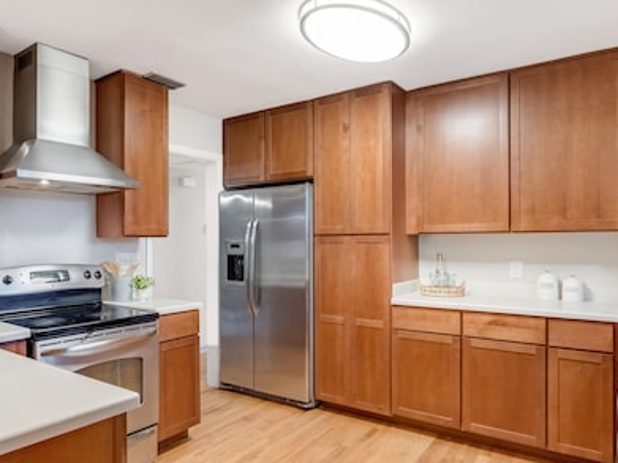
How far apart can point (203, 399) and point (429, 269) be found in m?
2.04

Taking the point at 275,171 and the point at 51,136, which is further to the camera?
the point at 275,171

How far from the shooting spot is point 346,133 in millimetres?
3507

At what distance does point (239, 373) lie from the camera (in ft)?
12.7

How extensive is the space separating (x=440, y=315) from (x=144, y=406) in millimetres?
1895

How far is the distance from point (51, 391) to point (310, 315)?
2533 mm

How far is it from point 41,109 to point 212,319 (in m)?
2.30

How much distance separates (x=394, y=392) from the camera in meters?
3.33

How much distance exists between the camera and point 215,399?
3.77 metres

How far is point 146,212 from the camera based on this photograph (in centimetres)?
296

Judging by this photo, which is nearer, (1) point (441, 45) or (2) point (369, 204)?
(1) point (441, 45)

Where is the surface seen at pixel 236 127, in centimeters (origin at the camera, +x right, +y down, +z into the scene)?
(-63, -89, 404)

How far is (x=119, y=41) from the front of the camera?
2454 mm

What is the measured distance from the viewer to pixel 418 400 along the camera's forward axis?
10.7 feet

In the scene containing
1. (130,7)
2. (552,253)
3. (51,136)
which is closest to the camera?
(130,7)

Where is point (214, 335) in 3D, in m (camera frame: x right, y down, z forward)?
(-0.85, 0.92, 4.14)

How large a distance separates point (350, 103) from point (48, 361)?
2561 mm

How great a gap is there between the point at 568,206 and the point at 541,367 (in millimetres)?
956

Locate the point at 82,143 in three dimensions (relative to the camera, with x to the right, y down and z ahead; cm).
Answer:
(-131, -51, 263)

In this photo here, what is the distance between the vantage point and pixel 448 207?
11.2 ft

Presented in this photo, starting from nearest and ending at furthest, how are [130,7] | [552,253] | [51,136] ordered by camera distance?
[130,7]
[51,136]
[552,253]

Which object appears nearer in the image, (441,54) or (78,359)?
(78,359)

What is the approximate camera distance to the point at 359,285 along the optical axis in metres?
3.45
